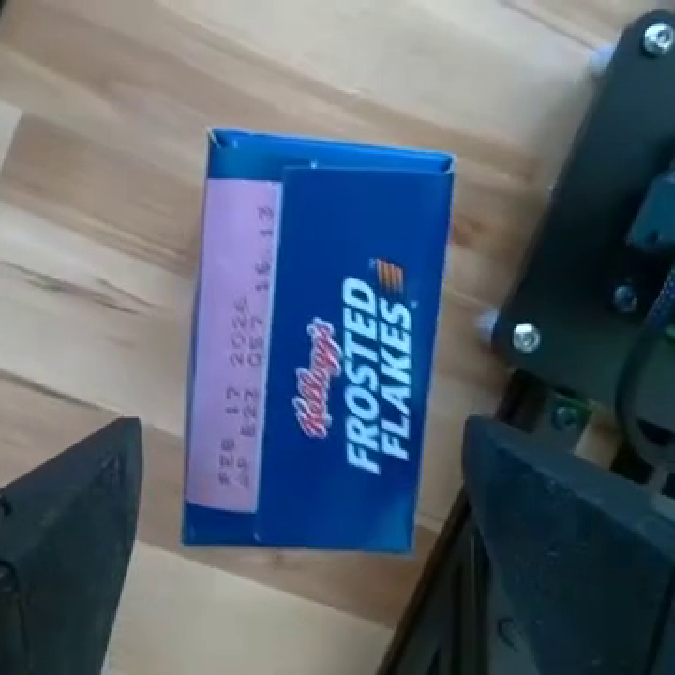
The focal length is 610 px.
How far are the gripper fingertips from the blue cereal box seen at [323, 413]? 1.2 centimeters in a straight line.
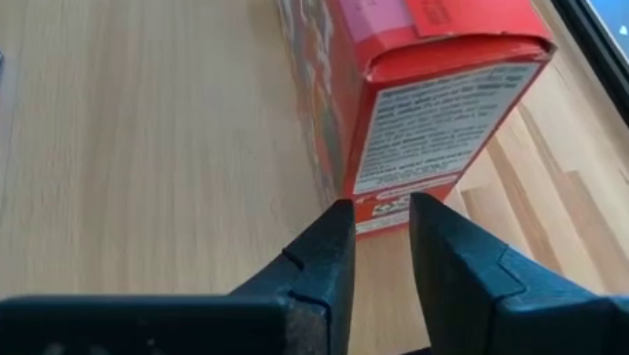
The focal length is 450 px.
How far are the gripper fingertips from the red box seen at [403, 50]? 4.2 centimeters in a straight line.
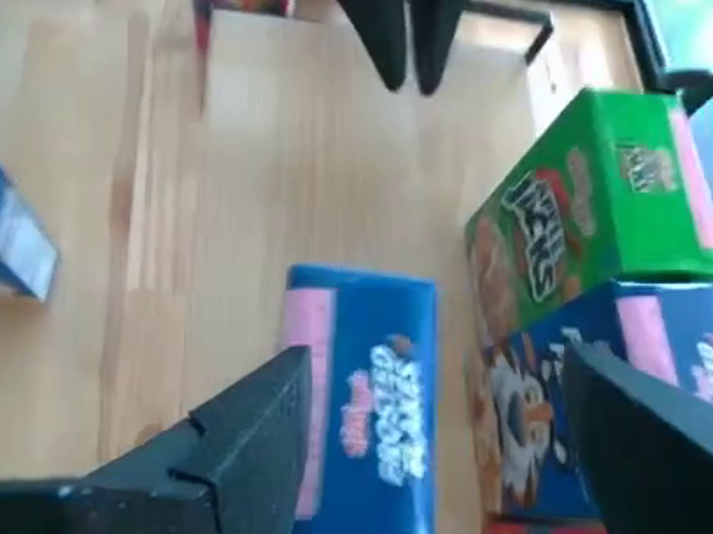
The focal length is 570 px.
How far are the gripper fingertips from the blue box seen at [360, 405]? 3.7 centimeters in a straight line.
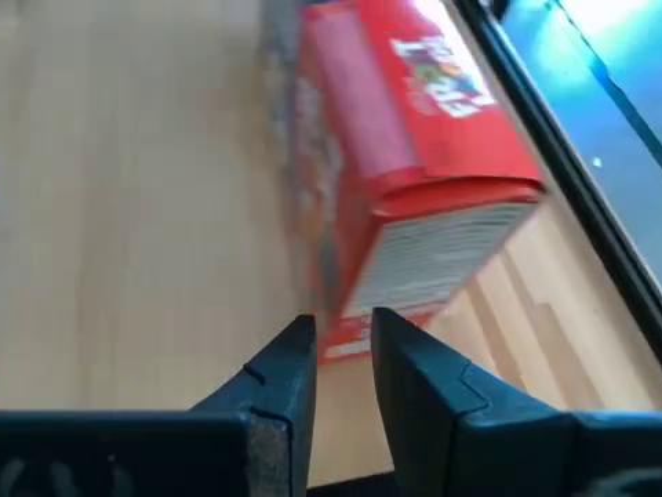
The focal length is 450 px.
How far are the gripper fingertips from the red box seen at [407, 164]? 4.1 centimeters in a straight line.
